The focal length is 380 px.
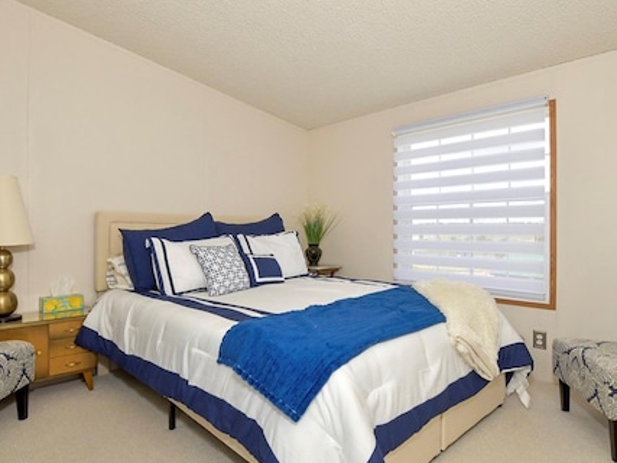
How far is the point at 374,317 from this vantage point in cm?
183

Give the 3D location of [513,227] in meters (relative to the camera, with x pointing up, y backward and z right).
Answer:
(0.02, -3.07, 1.65)

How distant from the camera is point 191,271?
277 cm

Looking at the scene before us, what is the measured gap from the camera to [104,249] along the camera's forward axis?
3.08 m

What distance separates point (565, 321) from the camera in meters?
2.87

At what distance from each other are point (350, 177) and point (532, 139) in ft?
5.98

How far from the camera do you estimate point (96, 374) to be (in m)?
3.02

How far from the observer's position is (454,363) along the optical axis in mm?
1909

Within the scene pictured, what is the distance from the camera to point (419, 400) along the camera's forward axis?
5.46 feet

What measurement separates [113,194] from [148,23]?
1.32 metres

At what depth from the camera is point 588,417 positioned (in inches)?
91.2

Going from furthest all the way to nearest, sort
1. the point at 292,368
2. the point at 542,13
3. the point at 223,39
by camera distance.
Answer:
the point at 223,39 > the point at 542,13 > the point at 292,368

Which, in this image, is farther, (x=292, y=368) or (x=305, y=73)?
(x=305, y=73)

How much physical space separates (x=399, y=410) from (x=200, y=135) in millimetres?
3067

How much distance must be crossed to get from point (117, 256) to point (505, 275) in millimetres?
3151

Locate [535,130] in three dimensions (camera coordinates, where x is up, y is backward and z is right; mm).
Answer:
(776, -3011, 1772)

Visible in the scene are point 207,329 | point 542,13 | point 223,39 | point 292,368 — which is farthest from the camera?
point 223,39

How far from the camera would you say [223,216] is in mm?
3873

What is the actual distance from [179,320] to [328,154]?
301cm

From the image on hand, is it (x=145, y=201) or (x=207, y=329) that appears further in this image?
(x=145, y=201)

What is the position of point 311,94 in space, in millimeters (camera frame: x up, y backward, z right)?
(1309, -3762, 31)

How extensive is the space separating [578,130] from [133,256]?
3.42 m
